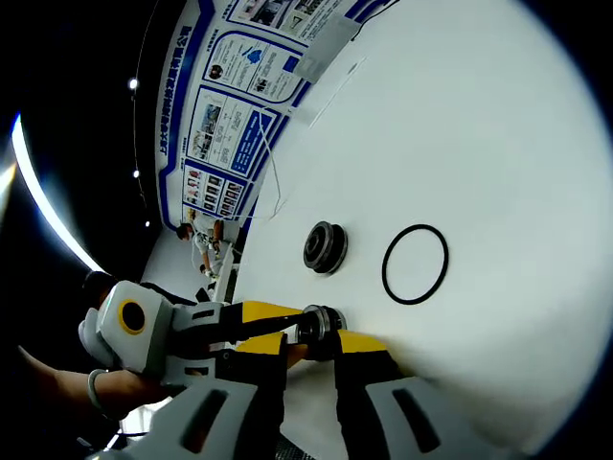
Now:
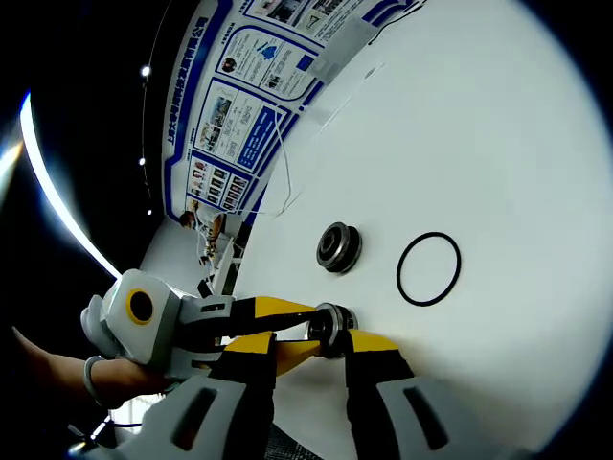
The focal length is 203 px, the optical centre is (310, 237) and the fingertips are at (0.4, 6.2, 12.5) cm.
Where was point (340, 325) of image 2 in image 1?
[328, 327]
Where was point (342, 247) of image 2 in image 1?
[326, 247]
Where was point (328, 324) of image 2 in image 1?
[315, 326]
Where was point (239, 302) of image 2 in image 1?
[228, 307]
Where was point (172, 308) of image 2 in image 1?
[165, 316]
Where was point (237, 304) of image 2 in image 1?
[225, 309]
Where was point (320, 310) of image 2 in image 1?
[307, 312]
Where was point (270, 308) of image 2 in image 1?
[257, 312]
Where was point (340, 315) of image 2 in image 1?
[327, 317]
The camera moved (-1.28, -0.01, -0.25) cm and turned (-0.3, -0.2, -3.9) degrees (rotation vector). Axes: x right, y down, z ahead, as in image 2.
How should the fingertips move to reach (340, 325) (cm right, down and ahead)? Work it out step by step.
Match in image 1: (328, 327)
Lens distortion: too large to triangulate
Estimated depth ~ 12.5 cm
Right of the camera ~ 2.0 cm
Down from the camera ~ 5.9 cm
From the fingertips = (right, down, depth) - fingertips = (2.0, 5.9, 12.5) - (0.4, 6.2, 12.5) = (1.6, -0.3, 0.0) cm
Between the fingers? yes
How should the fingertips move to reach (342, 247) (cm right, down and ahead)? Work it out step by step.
Match in image 1: (326, 247)
Lens distortion: small
Without the rotation = (326, 247) rotated by (0.3, 0.2, 3.9) degrees = (326, 247)
Parallax in x = 326 - 342 = -16 px
Pixels from centre = 326 - 310 = 16 px
Depth = (focal length * move right - pixels from centre * move ahead) / parallax = (203 * (-1.28) - 16 * (-0.25)) / (-16) = (-259.84 - (-4)) / (-16) = -255.84 / (-16) = 16.0 cm
Right of the camera = (x - centre x) * depth / focal length = (342 - 310) * 16.0 / 203 = 2.5 cm
Down from the camera = (y - centre y) * depth / focal length = (247 - 237) * 16.0 / 203 = 0.8 cm
From the fingertips = (right, down, depth) - fingertips = (2.5, 0.8, 16.0) - (0.4, 6.2, 12.5) = (2.1, -5.4, 3.5) cm
Between the fingers? no
